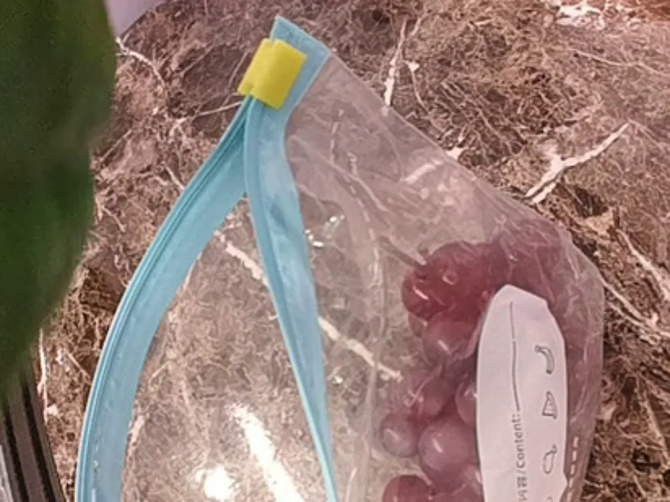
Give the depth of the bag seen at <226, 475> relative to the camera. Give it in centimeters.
It's about 27.7 cm away.
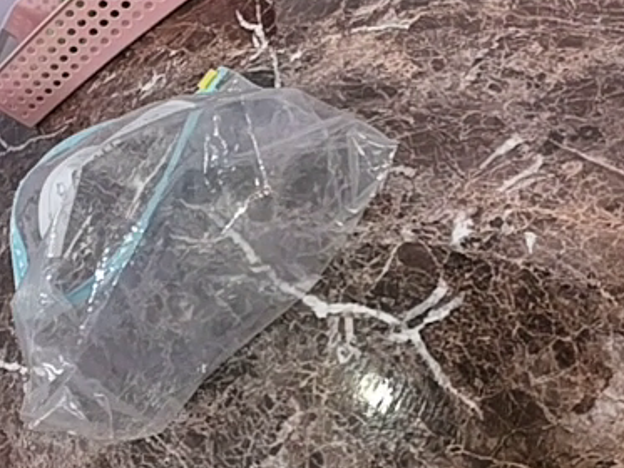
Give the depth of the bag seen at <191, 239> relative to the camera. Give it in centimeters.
It's about 23.3 cm away.
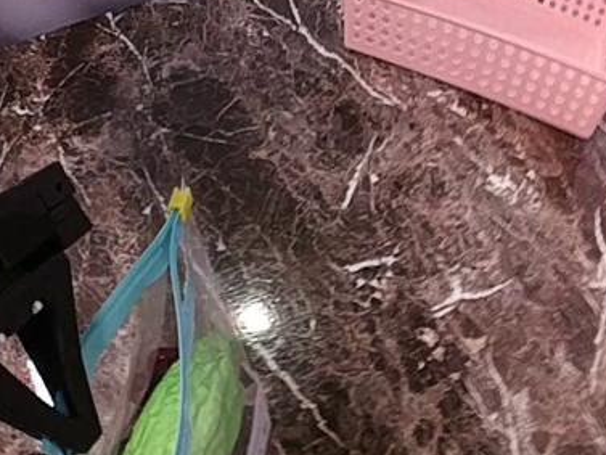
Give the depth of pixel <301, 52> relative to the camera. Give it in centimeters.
It's about 55.1 cm away.
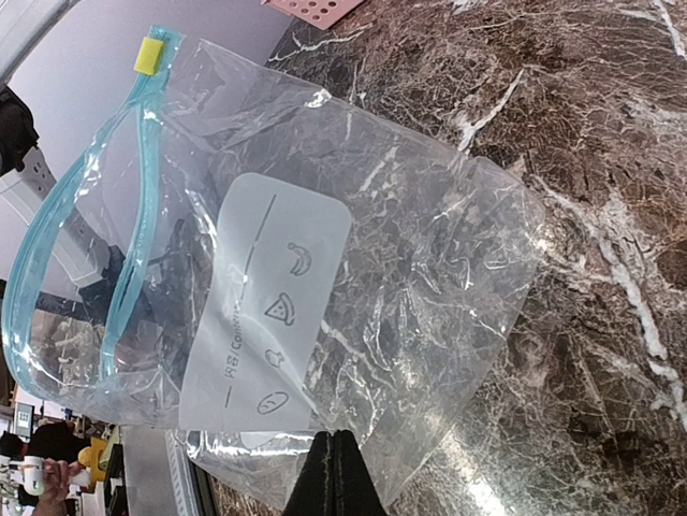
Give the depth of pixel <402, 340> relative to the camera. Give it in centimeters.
It's about 17.5 cm away.
